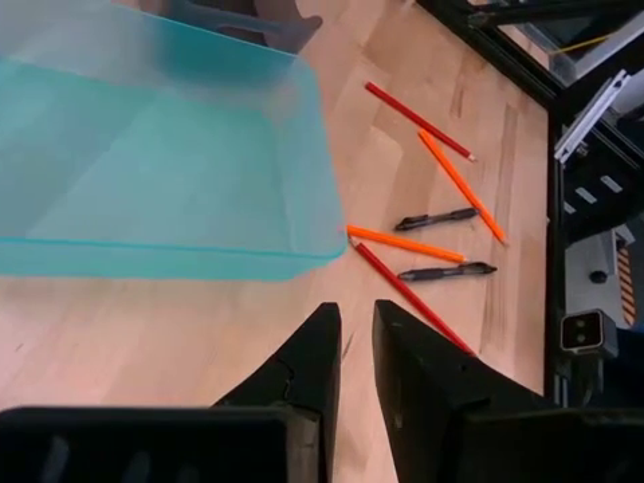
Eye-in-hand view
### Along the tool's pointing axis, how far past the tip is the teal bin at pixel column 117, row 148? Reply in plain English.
I'd say 24.0 cm.

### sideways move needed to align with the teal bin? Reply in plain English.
15.8 cm left, roughly.

